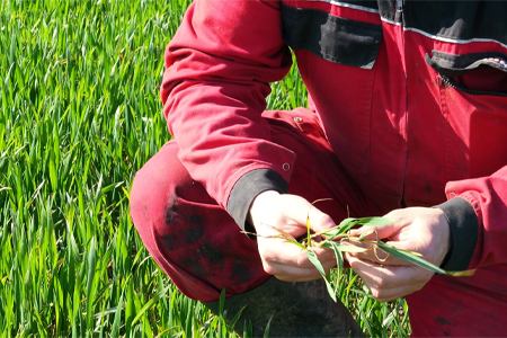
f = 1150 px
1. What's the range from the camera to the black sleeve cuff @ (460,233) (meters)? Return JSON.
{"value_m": 1.4}
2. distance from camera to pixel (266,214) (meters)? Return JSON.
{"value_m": 1.4}
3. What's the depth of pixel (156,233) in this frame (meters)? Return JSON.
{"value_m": 1.6}
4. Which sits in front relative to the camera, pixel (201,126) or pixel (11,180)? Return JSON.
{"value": "pixel (201,126)"}
